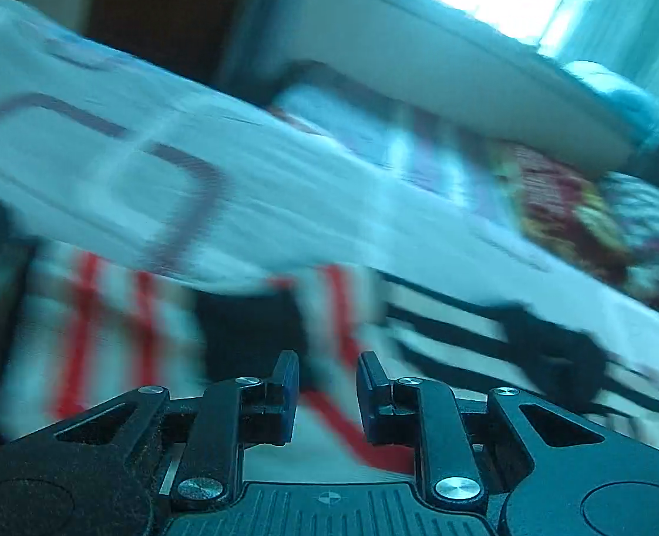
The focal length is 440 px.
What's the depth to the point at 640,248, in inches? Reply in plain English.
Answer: The camera sees the point at 640,248 at a depth of 51.8 inches.
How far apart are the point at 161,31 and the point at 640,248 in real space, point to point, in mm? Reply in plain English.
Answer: The direct distance between the point at 161,31 and the point at 640,248 works out to 2229 millimeters.
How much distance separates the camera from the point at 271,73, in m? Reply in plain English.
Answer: The camera is separated from the point at 271,73 by 1.691 meters.
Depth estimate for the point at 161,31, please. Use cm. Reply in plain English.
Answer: The point at 161,31 sits 172.3 centimeters from the camera.
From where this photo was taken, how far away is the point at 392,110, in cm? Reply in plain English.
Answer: The camera is separated from the point at 392,110 by 166.2 centimeters.
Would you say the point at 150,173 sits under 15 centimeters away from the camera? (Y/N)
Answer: N
